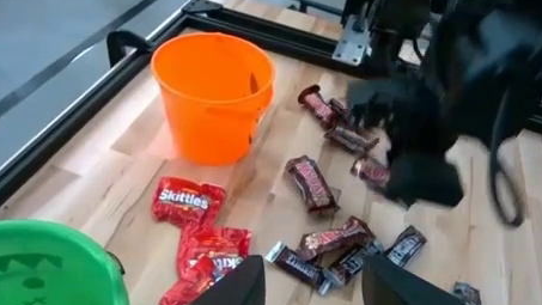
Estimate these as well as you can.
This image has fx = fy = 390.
Is the direct distance between the red sweet packet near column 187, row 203 and the gripper's fingertips at most 30 centimeters? -> No
Say right or left: where are the gripper jaws relative to the green bucket near column 8, row 285 in the photo? -> right
As seen in the frame, should the red sweet packet be carried up or down to reach the green bucket near column 8, row 285? -> down
